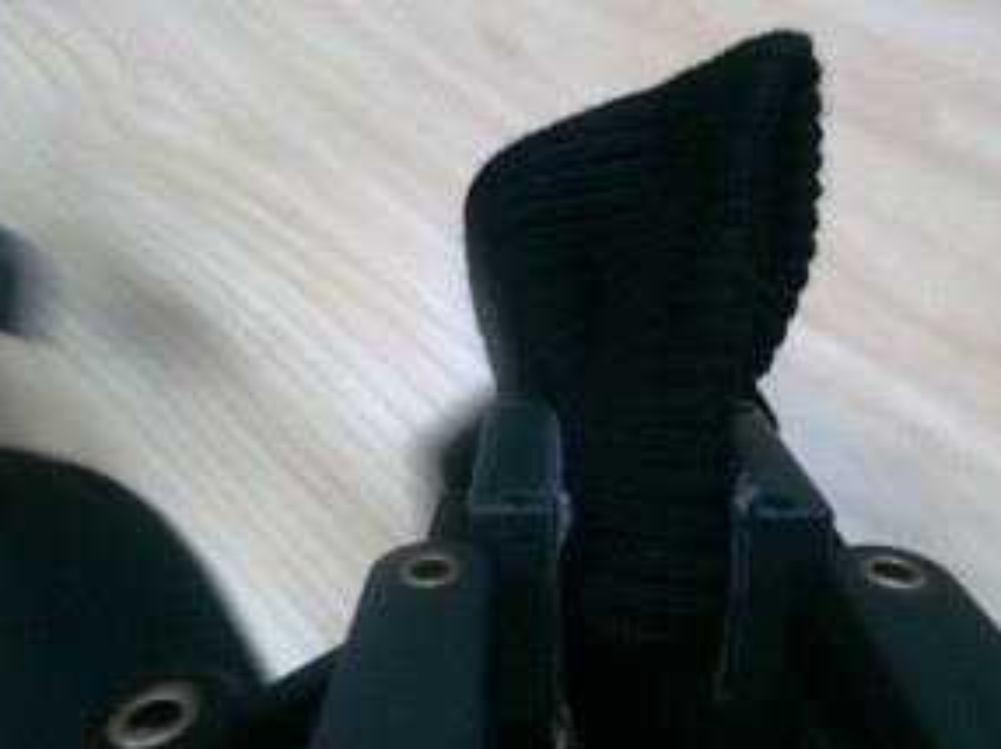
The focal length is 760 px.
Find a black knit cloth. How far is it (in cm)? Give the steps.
Pixel: (642, 208)
Endpoints: (644, 92), (644, 649)
Size in the image = 649 - 92 = 557 px
Real size ~ 6.7 cm
Distance from the camera = focal length * real size / size in the image = 760 * 6.7 / 557 = 9.1 cm
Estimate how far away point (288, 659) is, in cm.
16.6
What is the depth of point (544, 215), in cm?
10.4
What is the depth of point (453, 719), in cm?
5.4
